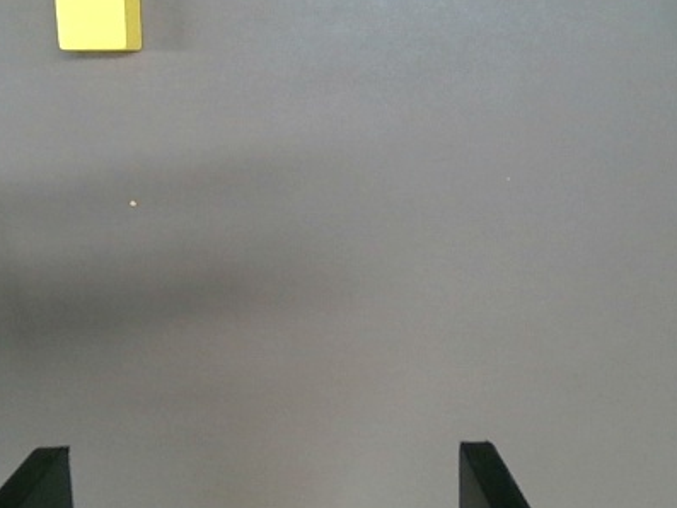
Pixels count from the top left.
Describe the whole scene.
A plain grey surface fills most of the view, with soft shadows on the left and a couple of tiny pale specks. A yellow block is partly cut off by the top edge, towards the left. The tips of two dark gripper fingers poke in at the bottom.
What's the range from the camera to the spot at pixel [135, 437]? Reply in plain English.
The spot at pixel [135, 437] sits about 60 centimetres away.
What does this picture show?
It shows a mostly bare grey surface with an object near the top left and two dark gripper fingers at the bottom edge.
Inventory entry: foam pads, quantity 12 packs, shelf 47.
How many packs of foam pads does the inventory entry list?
The entry lists 12 packs of foam pads.
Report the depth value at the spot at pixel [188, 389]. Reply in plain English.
59 centimetres.
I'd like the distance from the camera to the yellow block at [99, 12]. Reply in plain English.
45 centimetres.
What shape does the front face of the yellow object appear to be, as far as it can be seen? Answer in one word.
Rectangular
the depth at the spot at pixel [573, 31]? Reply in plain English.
It's about 52 centimetres away.
